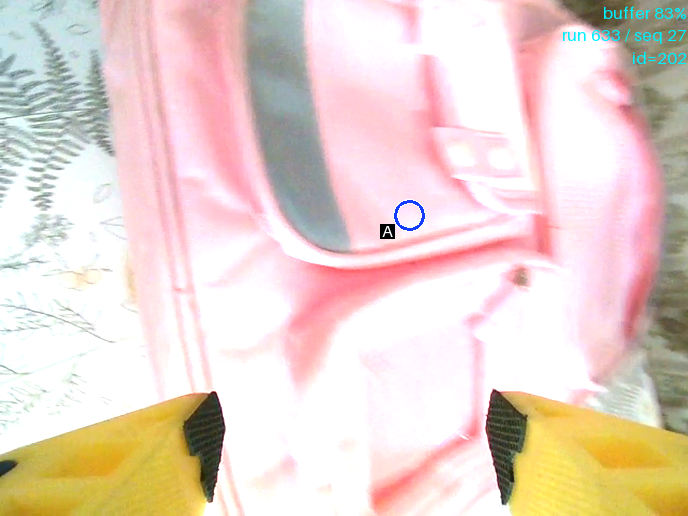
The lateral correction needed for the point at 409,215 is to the right.
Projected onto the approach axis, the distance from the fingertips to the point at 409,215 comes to 91 mm.
